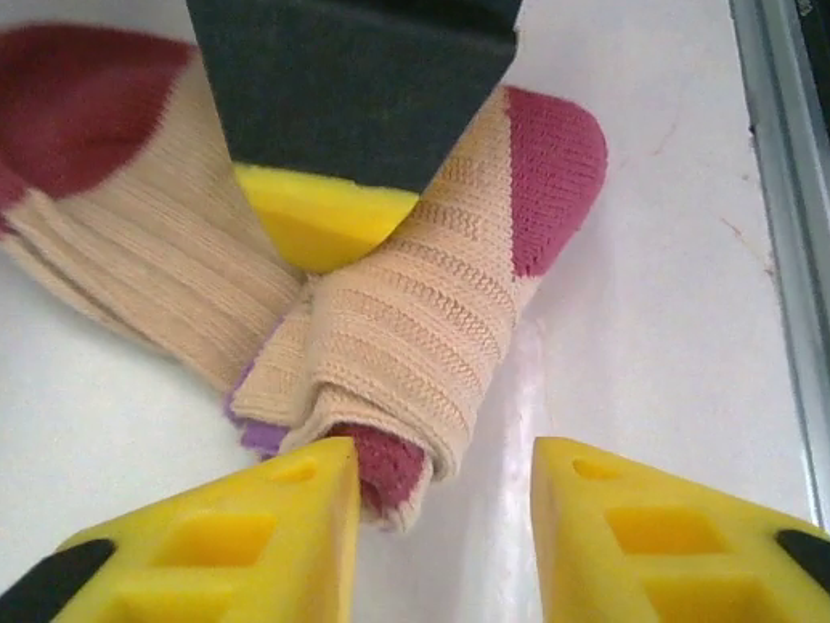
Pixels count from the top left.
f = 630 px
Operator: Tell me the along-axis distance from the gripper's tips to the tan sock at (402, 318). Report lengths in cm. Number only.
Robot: 3.2
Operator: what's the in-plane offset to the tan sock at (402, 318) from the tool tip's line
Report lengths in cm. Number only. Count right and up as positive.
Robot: -0.8, 0.6
